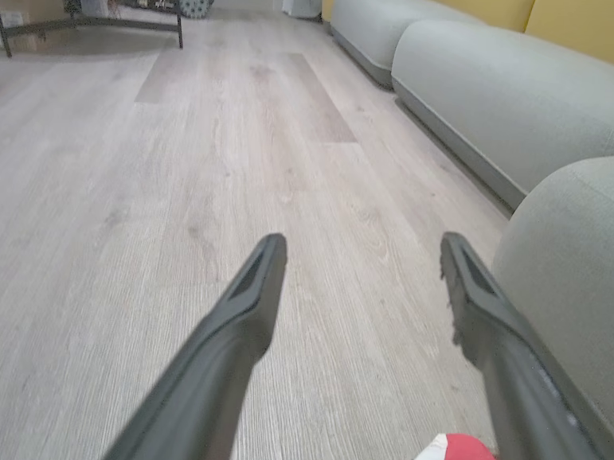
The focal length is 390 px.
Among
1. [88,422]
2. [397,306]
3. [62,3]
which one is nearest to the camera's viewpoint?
[88,422]

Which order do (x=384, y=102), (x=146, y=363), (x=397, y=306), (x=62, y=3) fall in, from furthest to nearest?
(x=62, y=3)
(x=384, y=102)
(x=397, y=306)
(x=146, y=363)

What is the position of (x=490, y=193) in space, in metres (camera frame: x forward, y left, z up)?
(1.072, -0.532, 0.104)

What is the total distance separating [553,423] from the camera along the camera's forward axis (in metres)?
0.057

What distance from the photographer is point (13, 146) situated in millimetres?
1126

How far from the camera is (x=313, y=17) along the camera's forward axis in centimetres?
316.1

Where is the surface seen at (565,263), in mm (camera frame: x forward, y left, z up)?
(465, -334, -45)

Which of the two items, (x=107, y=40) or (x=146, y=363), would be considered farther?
(x=107, y=40)

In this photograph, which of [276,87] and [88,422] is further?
[276,87]

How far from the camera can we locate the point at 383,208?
0.982 meters

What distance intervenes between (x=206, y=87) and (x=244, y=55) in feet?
1.930

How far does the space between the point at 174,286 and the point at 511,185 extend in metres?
0.790

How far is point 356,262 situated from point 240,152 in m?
0.555

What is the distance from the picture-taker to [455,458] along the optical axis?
1.154 feet

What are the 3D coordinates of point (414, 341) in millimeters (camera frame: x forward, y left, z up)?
(662, -183, -190)

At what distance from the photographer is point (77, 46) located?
1.932m

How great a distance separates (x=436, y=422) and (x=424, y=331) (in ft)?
0.530

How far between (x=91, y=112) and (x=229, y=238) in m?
0.814

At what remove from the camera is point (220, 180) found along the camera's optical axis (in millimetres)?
1049

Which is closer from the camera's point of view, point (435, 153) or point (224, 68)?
point (435, 153)

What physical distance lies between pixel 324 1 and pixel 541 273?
2.783m

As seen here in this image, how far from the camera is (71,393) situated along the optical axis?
0.589 meters

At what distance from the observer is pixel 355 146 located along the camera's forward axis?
1272 mm
